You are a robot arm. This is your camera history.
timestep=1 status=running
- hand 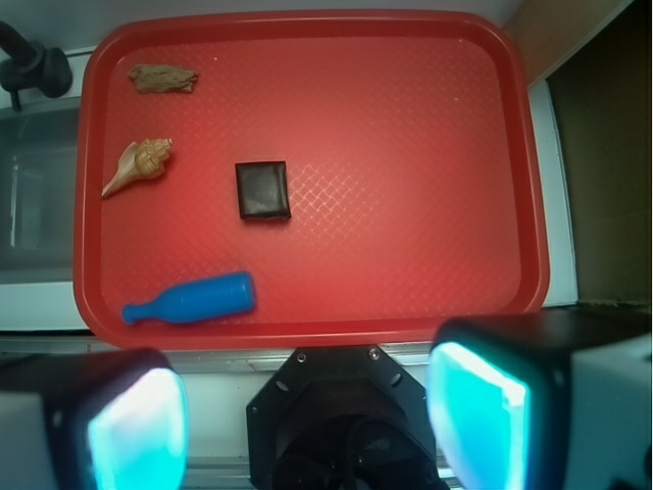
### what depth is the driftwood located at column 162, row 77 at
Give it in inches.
11.8

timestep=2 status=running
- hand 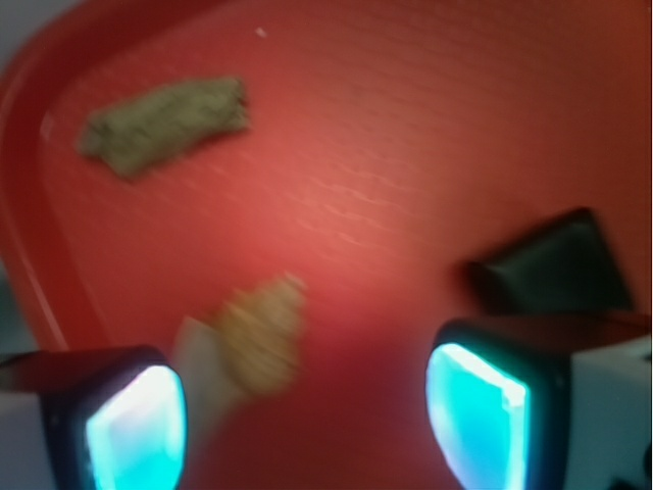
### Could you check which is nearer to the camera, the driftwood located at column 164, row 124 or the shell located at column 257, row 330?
shell

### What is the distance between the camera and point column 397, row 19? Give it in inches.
5.1

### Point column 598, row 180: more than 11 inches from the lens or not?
no

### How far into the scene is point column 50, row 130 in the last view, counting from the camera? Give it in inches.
5.0

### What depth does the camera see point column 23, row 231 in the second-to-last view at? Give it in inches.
11.7

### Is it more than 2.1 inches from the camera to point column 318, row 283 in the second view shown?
yes

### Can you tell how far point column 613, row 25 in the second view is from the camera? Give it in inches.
5.1

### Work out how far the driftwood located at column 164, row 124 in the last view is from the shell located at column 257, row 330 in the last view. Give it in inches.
3.2

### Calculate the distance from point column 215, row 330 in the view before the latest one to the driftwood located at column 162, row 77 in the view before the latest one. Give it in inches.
9.2

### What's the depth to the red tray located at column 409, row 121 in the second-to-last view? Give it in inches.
12.2

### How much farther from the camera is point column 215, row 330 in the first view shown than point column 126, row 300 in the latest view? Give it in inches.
6.0

